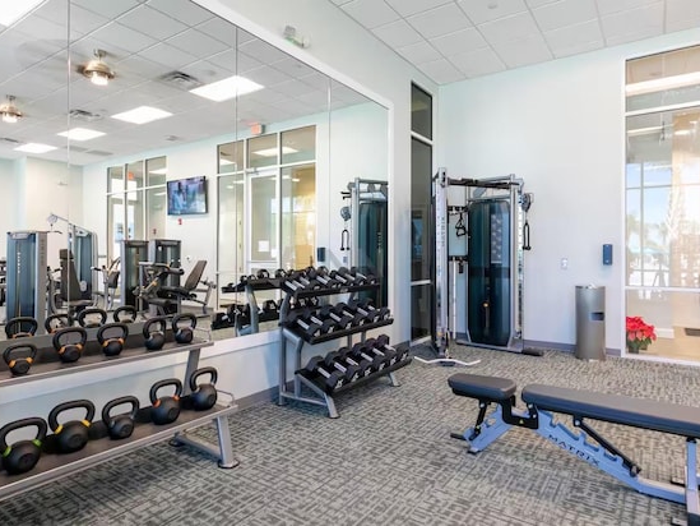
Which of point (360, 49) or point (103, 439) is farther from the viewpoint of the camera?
point (360, 49)

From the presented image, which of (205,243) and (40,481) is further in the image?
(205,243)

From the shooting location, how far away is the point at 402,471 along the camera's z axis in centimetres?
259

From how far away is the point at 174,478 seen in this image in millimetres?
2525

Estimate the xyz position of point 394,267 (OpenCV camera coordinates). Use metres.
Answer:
(0.56, 0.06, 5.47)

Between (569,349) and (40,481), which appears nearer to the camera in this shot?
(40,481)

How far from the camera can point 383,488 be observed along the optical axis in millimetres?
2409

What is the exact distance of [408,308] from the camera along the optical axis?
5768 millimetres

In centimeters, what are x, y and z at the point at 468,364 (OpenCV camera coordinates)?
(138, 118, 506)

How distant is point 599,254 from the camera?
18.0 ft

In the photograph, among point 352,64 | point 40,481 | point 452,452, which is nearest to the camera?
point 40,481

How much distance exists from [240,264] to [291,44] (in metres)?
2.06

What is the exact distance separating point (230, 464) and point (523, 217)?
15.7 feet

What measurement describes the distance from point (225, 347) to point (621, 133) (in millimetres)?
5246

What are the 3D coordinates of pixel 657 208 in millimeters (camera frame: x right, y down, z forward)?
(3755, -662, 5289)

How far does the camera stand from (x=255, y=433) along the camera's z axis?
124 inches

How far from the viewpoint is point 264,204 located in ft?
15.9

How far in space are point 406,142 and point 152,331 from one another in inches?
161

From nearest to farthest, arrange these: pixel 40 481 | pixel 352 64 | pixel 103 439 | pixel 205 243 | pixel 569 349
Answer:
pixel 40 481, pixel 103 439, pixel 205 243, pixel 352 64, pixel 569 349

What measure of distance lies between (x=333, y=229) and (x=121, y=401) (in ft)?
10.3

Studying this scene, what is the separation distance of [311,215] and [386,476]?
3.13 meters

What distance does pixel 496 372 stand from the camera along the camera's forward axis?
15.7 ft

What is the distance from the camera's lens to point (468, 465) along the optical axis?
105 inches
